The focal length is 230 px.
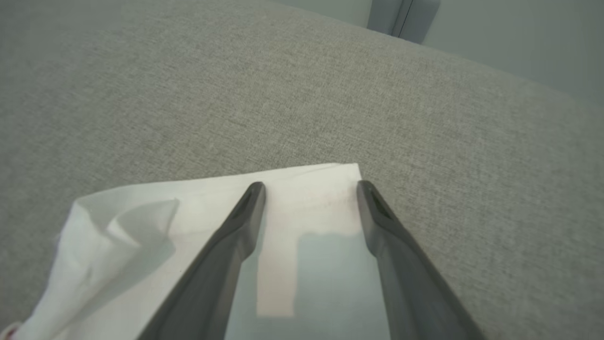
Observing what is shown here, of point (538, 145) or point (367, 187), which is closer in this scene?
point (367, 187)

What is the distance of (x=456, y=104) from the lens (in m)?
0.141

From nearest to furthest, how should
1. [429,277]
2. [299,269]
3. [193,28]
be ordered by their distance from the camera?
[429,277]
[299,269]
[193,28]

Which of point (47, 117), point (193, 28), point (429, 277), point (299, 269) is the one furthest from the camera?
point (193, 28)

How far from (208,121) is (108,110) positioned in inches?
2.29

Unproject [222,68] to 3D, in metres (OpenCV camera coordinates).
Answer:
(-0.048, -0.061, 0.143)

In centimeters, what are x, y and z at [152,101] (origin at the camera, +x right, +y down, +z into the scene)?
(-8.4, -3.7, 13.0)

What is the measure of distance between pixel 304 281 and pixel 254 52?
0.137 metres

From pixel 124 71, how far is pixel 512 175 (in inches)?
9.12

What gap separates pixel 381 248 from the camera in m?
0.077

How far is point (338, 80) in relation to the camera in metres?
0.144

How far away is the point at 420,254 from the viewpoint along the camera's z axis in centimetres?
6.9

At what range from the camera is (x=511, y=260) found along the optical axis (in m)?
0.102

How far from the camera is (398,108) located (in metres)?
0.137

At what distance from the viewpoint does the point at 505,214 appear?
0.112 meters

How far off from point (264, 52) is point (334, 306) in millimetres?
148

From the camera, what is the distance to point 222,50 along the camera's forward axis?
0.151 m

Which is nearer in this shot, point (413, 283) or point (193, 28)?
point (413, 283)

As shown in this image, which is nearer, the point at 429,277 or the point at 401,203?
the point at 429,277

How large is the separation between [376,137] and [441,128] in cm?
4.0

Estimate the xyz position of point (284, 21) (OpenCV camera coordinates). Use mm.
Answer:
(-11, -106, 167)

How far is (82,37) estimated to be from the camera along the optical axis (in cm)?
15.3

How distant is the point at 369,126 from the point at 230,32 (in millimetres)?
116
